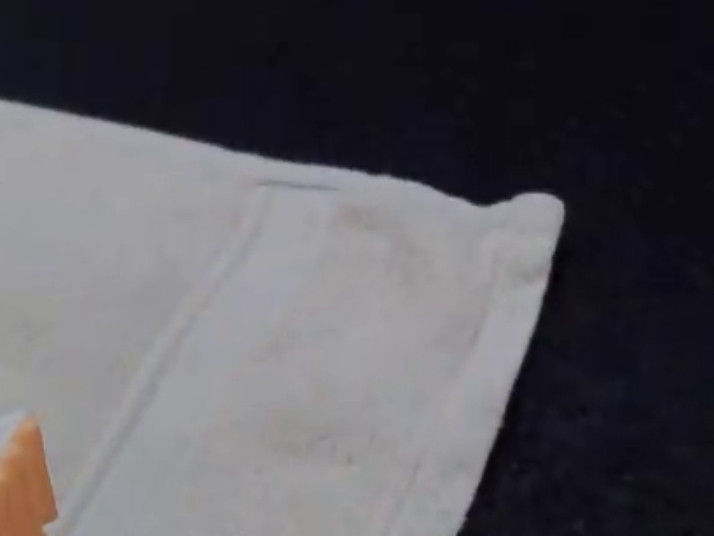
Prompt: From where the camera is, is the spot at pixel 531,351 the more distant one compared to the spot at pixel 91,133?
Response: no

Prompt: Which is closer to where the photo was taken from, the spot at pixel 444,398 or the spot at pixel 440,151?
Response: the spot at pixel 444,398

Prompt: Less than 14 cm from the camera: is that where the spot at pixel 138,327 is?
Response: no

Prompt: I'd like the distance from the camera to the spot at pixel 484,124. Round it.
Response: 27 cm

